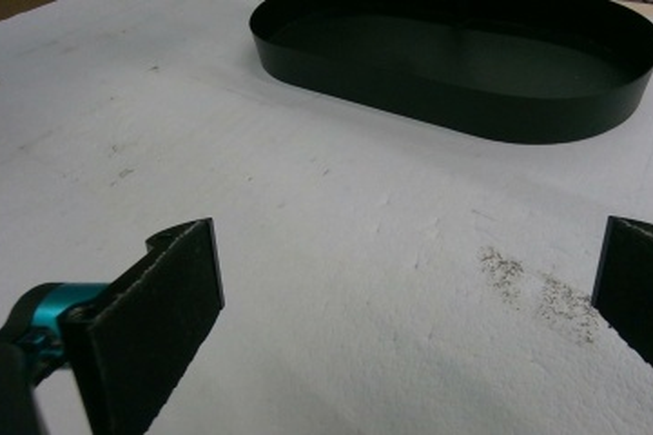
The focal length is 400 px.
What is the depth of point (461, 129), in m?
0.233
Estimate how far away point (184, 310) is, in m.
0.078
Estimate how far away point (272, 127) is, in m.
0.257
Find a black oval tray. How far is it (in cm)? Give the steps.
Position in the image: (512, 71)
Edge pixels: (269, 71), (650, 71)
Apparent span = 650 - 269 = 381 px
Real span ≈ 25.4 cm
Distance = focal length · real span / apparent span = 400 · 25.4 / 381 = 26.7 cm
